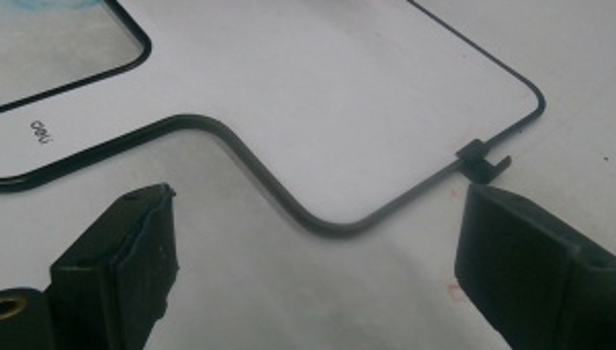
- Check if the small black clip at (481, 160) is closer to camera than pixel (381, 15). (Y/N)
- Y
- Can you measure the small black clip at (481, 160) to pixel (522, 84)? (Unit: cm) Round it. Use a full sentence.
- distance from the small black clip at (481, 160) to pixel (522, 84) is roughly 7 centimetres
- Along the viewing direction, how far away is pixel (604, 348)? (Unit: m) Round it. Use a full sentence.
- From the lens, pixel (604, 348) is about 0.07 metres away.
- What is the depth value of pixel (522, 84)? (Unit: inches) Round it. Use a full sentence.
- The camera sees pixel (522, 84) at a depth of 10 inches.
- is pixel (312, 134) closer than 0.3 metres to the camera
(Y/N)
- Y
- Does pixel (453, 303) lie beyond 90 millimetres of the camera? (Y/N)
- Y
